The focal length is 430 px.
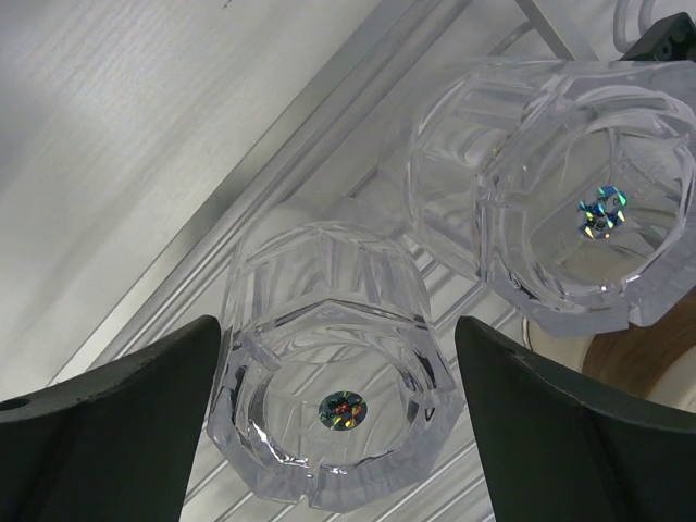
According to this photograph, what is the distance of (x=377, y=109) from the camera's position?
211 mm

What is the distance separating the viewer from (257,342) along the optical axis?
4.21 inches

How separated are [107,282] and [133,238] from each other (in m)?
0.030

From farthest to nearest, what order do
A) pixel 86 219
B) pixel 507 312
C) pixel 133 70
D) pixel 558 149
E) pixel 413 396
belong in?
pixel 507 312, pixel 86 219, pixel 133 70, pixel 413 396, pixel 558 149

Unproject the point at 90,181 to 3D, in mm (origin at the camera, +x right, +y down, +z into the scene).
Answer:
(-130, -42, 213)

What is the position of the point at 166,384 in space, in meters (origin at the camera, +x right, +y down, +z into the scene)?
(-0.044, 0.029, 0.104)

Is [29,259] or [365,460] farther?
[29,259]

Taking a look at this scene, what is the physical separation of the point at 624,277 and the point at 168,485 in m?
0.126

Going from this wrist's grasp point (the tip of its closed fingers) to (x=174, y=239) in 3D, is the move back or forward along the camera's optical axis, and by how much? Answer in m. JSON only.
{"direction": "forward", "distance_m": 0.077}

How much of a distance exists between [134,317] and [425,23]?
8.52 inches

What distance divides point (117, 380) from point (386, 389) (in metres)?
0.064

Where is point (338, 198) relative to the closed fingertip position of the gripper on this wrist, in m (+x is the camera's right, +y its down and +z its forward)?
(-0.001, -0.055, 0.075)

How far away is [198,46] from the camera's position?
0.197m

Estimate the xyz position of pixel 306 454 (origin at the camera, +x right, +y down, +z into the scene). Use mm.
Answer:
(-11, 52, 117)

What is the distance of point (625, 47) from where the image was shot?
8.21 inches

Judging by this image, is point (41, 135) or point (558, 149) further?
point (41, 135)

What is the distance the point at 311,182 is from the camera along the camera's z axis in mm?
221

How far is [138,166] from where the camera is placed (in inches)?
8.36

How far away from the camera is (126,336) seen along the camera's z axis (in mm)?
242

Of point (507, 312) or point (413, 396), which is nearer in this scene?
point (413, 396)

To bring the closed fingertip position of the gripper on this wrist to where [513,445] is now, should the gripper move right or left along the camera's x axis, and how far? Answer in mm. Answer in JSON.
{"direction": "right", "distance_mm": 42}

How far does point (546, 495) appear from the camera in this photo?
8.1 cm

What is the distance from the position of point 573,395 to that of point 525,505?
0.029 m

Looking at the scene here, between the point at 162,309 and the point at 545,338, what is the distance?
19.9 cm

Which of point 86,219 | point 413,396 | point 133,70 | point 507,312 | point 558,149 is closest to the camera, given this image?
point 558,149

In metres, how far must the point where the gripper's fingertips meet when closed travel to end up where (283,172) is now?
0.101

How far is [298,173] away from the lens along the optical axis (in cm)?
21.9
